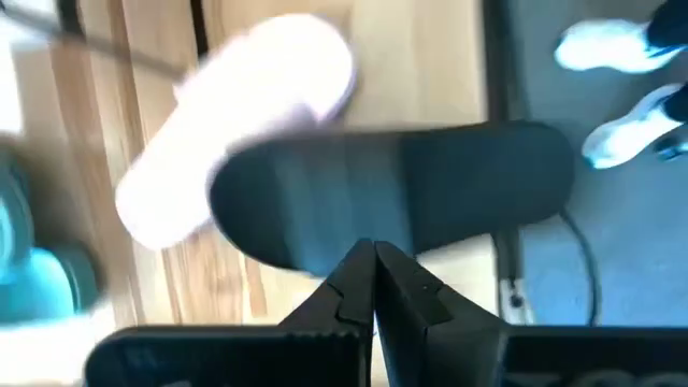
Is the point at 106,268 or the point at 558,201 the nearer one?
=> The point at 558,201
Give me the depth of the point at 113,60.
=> 337 millimetres
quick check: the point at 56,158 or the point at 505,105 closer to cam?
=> The point at 505,105
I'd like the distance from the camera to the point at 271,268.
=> 332 millimetres
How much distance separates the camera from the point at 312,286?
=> 329 millimetres
